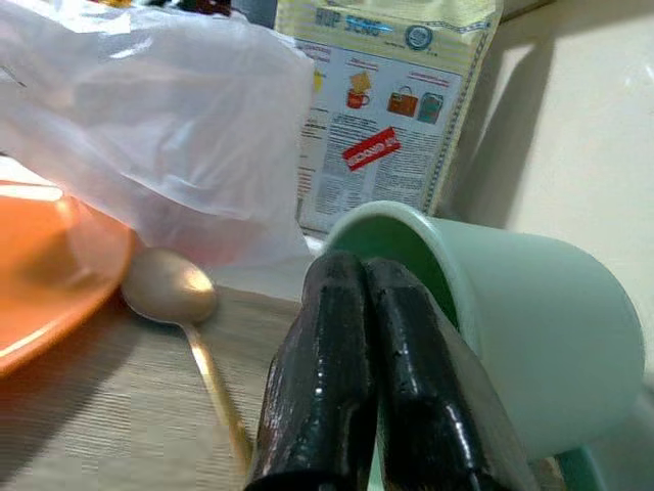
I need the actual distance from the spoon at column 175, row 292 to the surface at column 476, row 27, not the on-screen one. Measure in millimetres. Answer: The 3D distance between the spoon at column 175, row 292 and the surface at column 476, row 27 comes to 247 millimetres.
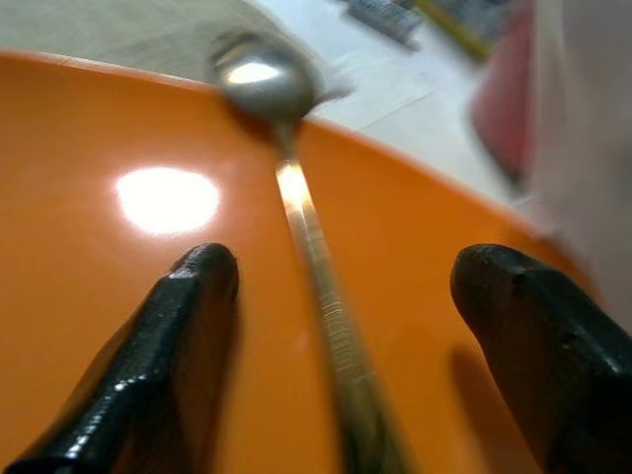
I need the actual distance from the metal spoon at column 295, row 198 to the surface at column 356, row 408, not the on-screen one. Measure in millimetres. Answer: The 3D distance between the metal spoon at column 295, row 198 and the surface at column 356, row 408 comes to 66 millimetres.
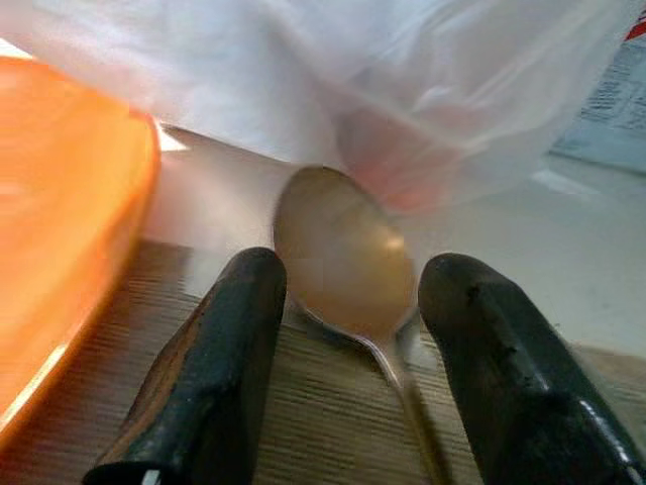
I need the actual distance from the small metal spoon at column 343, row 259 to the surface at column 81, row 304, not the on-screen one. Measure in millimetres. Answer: The 3D distance between the small metal spoon at column 343, row 259 and the surface at column 81, row 304 comes to 67 millimetres.
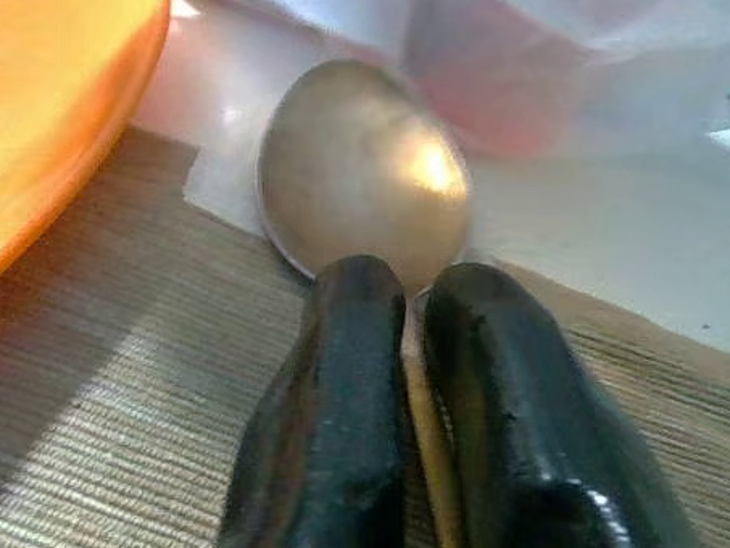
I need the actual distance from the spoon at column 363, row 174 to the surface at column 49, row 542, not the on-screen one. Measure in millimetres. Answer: The 3D distance between the spoon at column 363, row 174 and the surface at column 49, row 542 comes to 80 millimetres.
